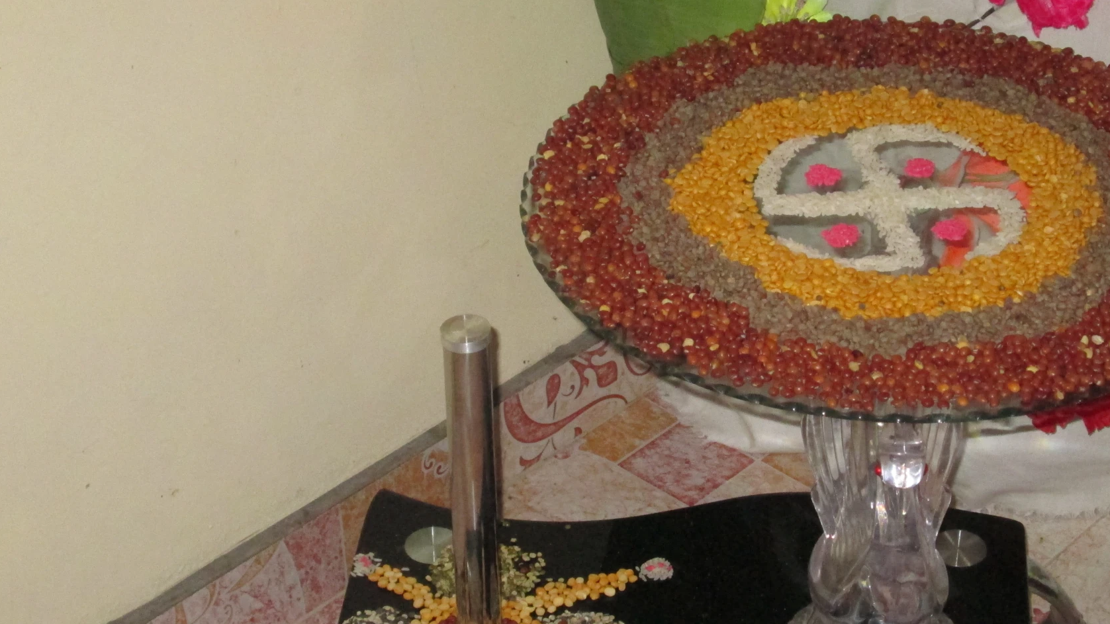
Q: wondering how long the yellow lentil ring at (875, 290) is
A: I'd put the yellow lentil ring at (875, 290) at 0.278 m.
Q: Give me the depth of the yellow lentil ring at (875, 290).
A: Around 1.423 m.
